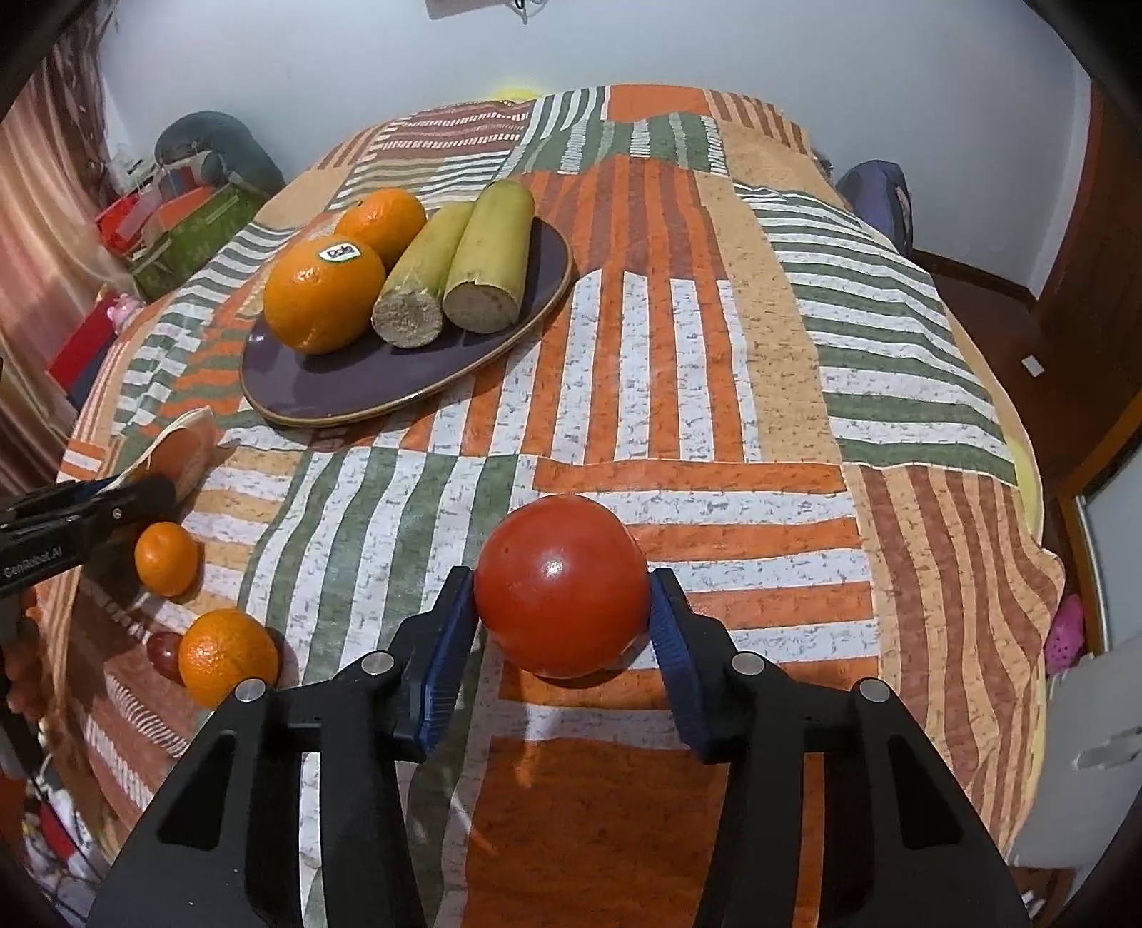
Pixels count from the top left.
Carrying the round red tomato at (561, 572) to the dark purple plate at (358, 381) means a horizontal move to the left in the frame.
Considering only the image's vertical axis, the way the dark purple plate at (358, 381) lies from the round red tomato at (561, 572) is up.
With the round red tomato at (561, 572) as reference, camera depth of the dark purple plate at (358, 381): farther.
